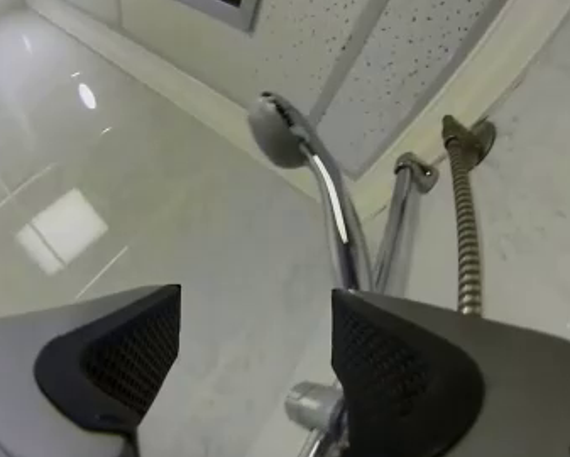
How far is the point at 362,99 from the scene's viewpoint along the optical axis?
398 mm

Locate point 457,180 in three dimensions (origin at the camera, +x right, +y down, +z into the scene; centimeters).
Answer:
(16.0, -3.7, 21.4)

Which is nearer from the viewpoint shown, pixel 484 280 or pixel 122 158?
pixel 484 280

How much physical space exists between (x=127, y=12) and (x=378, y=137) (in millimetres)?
689

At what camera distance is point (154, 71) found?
50.4 cm

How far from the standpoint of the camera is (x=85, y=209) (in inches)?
14.57

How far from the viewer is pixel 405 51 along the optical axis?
0.307 m

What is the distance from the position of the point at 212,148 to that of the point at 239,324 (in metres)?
0.352

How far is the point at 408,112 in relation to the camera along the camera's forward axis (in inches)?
14.96

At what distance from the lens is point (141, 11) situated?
409mm

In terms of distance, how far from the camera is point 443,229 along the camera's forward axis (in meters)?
0.283

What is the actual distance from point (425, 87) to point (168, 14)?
1.803 feet

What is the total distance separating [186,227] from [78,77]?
1.684ft

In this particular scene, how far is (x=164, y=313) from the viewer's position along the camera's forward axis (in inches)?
3.44

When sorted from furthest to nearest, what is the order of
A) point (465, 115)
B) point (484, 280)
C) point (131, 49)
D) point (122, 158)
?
point (131, 49)
point (122, 158)
point (465, 115)
point (484, 280)

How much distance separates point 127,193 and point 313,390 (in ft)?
1.363

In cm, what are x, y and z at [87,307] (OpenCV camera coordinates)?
(-5.8, 2.7, 6.5)

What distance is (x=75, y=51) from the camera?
1.554ft

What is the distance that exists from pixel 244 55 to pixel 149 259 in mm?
418

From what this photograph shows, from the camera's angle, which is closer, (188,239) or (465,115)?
(465,115)

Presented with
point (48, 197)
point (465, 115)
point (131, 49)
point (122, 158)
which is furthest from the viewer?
point (131, 49)

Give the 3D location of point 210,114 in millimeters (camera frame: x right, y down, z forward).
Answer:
(-169, -256, 523)

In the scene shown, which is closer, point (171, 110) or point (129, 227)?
point (129, 227)
